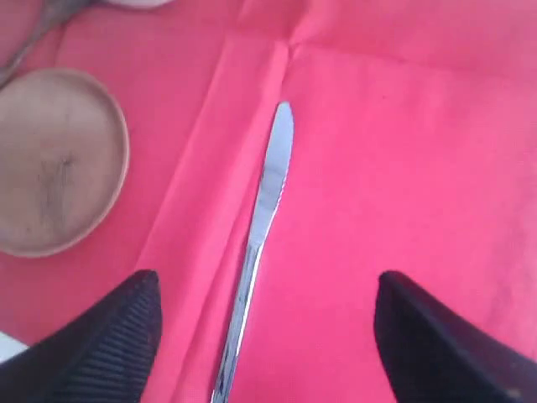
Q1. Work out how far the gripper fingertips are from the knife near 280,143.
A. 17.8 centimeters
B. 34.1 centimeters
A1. A

